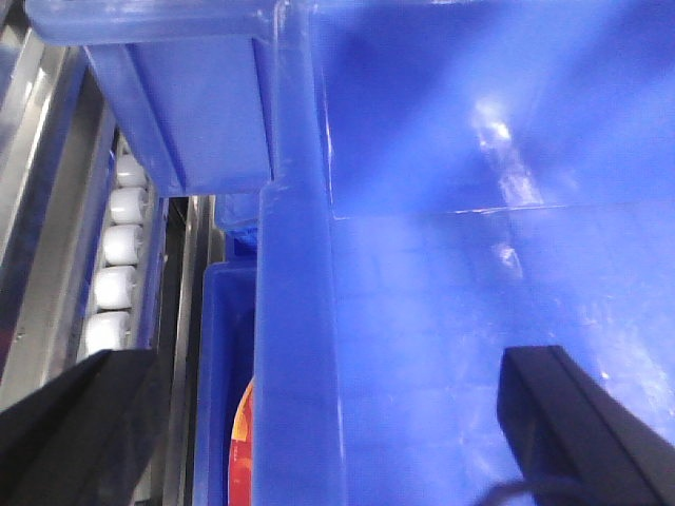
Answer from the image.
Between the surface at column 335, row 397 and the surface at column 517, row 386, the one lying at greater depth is the surface at column 335, row 397.
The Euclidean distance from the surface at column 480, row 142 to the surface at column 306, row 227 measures 17cm.
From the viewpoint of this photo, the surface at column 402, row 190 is 33cm away.
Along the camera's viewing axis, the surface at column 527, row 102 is 28cm out.
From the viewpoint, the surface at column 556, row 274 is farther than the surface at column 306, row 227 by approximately 17cm.
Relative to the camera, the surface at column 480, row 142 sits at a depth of 30cm.
